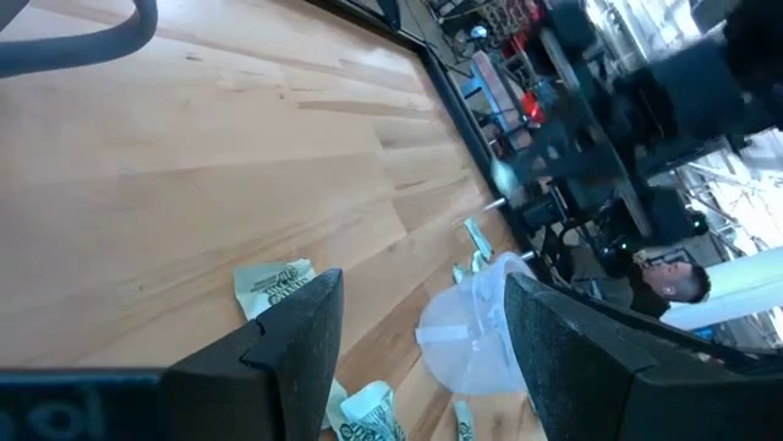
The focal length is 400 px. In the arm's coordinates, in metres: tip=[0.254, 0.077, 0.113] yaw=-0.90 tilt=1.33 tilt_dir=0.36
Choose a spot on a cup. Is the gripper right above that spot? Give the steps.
Cup: pixel (471, 337)
Where the gripper would land: (188, 409)
Offset right in the picture ≈ 0.155 m
Offset up in the picture ≈ 0.086 m
Picture right, in the arm's axes = (cos(yaw), sin(yaw)) = (cos(-0.90), sin(-0.90)) = (0.622, -0.783)
Picture up, in the arm's axes = (-sin(yaw), cos(yaw)) = (0.783, 0.622)
Move = offset right × picture right + offset up × picture up = 0.155 × (0.622, -0.783) + 0.086 × (0.783, 0.622) = (0.164, -0.068) m
New position = tip + move = (0.254, 0.077) + (0.164, -0.068) = (0.418, 0.009) m
Distance to move = √(0.164² + (-0.068)²) = 0.178 m
Lined up (within 0.02 m)? 0.178 ≥ 0.02, so no
